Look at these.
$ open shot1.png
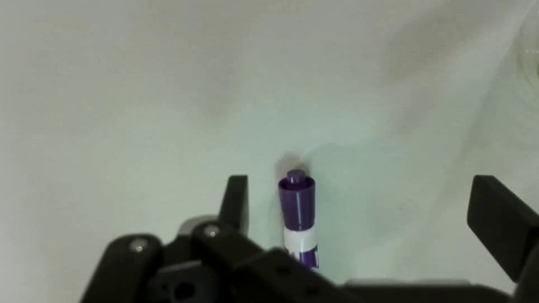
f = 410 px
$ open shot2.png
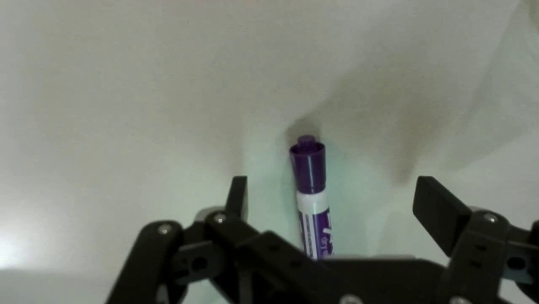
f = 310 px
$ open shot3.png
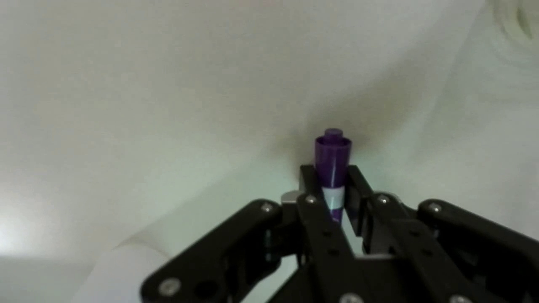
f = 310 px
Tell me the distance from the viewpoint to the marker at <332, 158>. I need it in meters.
Roughly 0.152 m

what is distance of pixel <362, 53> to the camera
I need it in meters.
Roughly 0.160 m

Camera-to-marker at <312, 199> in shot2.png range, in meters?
Roughly 0.158 m

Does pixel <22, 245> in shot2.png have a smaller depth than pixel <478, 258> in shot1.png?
Yes

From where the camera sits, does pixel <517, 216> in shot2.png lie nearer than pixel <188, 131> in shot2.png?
No

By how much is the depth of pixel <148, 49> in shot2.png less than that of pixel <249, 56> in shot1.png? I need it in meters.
0.042 m

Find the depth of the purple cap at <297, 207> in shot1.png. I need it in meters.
Roughly 0.199 m

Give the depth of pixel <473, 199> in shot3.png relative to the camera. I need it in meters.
Roughly 0.198 m

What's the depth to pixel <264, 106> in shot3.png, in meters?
Roughly 0.167 m

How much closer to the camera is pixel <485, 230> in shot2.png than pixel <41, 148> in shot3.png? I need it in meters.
0.064 m

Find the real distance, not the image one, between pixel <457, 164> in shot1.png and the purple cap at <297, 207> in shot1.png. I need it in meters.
Roughly 0.090 m

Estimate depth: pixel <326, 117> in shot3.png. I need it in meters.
Roughly 0.172 m

